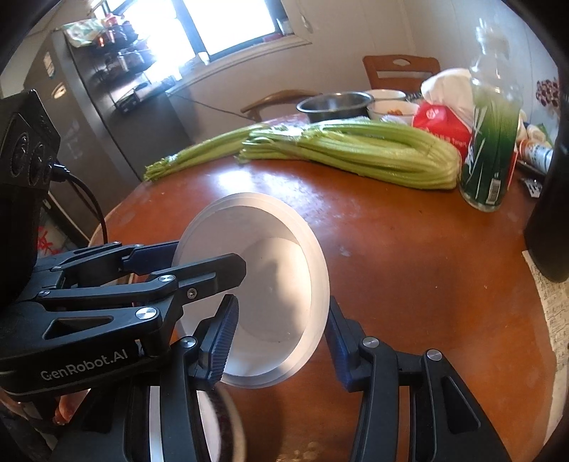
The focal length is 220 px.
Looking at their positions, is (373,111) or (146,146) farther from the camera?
(146,146)

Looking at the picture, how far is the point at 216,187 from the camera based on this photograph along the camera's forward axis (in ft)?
1.311

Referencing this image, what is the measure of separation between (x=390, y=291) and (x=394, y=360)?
4.98 inches

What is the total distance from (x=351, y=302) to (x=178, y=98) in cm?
150.1

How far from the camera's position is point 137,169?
862mm

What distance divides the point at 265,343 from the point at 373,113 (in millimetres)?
391

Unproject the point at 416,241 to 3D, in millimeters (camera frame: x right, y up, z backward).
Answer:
(142, 2, -198)

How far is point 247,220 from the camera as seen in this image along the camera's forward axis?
0.137 metres

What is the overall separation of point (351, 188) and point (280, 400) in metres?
0.261

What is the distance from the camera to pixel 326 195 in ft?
0.939

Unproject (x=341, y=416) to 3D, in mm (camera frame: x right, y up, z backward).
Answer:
(45, -130, -121)

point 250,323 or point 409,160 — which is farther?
point 409,160

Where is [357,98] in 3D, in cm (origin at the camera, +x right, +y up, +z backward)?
(17.0, 32.1, -38.9)

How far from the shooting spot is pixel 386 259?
198 millimetres

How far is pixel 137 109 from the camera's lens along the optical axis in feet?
2.636

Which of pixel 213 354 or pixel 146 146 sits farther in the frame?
pixel 146 146

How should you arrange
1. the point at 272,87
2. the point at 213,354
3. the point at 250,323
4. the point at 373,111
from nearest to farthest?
the point at 213,354 < the point at 250,323 < the point at 373,111 < the point at 272,87

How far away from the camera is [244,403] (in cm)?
14.7

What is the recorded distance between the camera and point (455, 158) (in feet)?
0.608

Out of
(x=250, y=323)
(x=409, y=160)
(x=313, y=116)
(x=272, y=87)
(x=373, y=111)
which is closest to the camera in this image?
(x=250, y=323)

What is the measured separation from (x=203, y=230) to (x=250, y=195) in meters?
0.043

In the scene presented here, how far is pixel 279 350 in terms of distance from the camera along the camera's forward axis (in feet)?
0.395

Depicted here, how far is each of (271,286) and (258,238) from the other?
34mm
